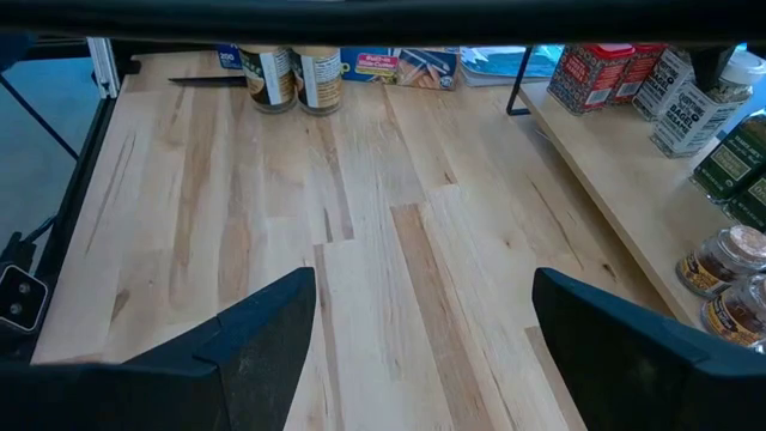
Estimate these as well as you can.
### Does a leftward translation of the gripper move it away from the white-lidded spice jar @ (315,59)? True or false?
false

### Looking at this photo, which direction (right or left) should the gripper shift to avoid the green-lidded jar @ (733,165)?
left

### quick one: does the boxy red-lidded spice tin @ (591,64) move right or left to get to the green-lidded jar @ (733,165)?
right

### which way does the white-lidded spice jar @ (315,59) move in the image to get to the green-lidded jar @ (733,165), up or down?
down

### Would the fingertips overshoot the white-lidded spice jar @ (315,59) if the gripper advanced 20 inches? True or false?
true

